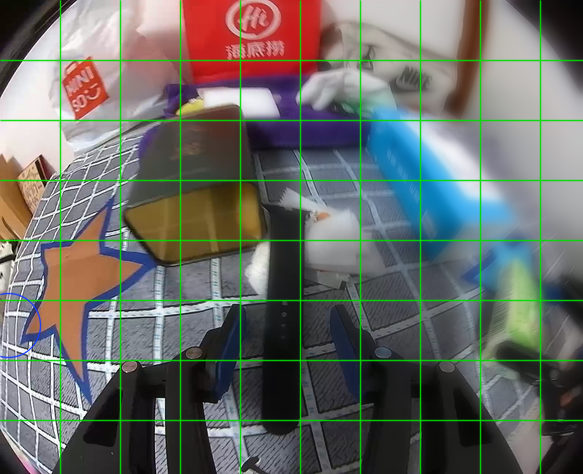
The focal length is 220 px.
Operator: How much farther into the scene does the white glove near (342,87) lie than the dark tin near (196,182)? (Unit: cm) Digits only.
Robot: 15
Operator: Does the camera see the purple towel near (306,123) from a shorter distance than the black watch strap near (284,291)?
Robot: No.
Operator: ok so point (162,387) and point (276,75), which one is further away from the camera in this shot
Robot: point (276,75)
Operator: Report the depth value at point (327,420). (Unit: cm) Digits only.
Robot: 10
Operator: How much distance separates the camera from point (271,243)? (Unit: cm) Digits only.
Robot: 13
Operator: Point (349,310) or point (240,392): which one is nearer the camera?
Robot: point (240,392)
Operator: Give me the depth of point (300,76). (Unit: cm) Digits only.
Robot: 30
